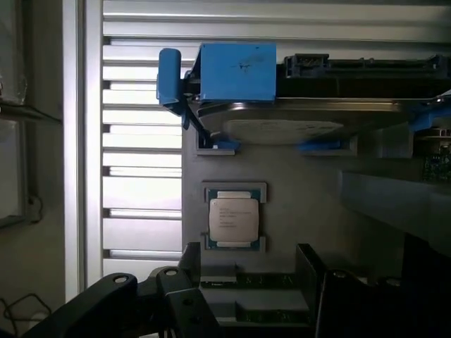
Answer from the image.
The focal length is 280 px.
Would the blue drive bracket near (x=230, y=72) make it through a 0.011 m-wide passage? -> no
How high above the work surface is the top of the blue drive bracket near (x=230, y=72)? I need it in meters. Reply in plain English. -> Its top is 0.158 m up.
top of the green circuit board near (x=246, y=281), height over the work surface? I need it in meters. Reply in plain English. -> It reaches 0.023 m.
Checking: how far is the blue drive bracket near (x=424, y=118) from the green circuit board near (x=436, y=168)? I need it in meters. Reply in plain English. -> About 0.120 m apart.
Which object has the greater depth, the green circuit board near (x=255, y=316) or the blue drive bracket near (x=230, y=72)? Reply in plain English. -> It's the green circuit board.
